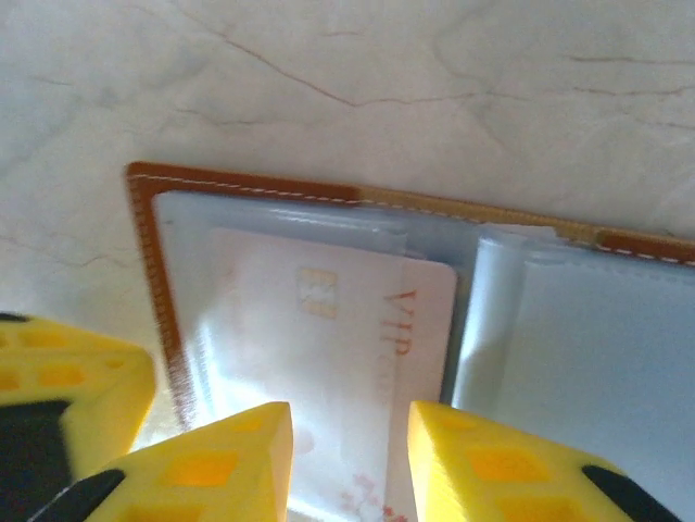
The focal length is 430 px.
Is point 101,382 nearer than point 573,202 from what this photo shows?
No

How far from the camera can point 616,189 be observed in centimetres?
6.9

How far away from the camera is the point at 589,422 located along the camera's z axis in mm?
82

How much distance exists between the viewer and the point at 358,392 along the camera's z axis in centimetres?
10.1

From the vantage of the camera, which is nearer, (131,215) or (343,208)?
(343,208)

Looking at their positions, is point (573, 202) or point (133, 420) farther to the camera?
point (133, 420)

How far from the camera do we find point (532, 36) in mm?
65

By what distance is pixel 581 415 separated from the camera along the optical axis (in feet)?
0.269

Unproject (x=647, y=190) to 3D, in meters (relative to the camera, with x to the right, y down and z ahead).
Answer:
(0.049, -0.011, 0.067)

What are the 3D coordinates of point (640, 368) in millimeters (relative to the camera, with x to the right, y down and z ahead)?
(53, 19, 75)

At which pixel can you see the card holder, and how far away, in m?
[147, 250], 0.120 m

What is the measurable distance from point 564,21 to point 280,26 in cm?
4.8

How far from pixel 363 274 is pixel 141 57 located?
6.9 cm

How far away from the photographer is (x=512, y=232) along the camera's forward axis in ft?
0.255

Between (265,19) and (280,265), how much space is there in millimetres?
49

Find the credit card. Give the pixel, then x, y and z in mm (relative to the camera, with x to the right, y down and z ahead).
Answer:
(326, 326), at (-4, 15, 97)

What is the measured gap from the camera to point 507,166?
7.4cm

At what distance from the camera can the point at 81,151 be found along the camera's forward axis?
0.114 meters

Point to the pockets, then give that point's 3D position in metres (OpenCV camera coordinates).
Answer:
(586,348), at (0.044, 0.016, 0.077)

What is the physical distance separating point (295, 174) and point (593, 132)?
5.5 cm
